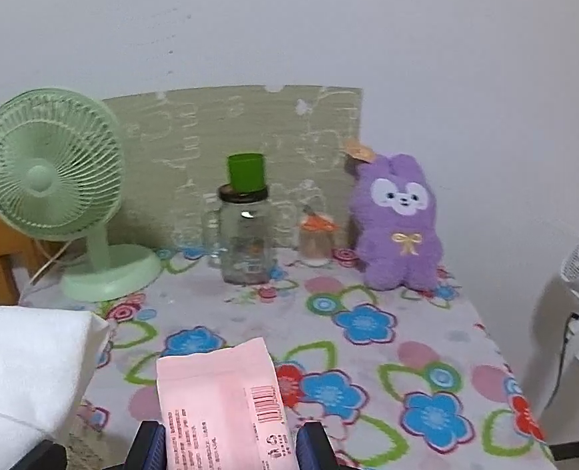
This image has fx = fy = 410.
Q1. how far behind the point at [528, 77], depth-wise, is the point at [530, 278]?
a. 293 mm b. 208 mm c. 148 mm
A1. c. 148 mm

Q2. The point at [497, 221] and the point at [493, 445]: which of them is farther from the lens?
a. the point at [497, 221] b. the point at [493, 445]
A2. a. the point at [497, 221]

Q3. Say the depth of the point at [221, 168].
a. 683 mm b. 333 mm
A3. a. 683 mm

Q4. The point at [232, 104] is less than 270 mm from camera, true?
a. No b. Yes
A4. a. No

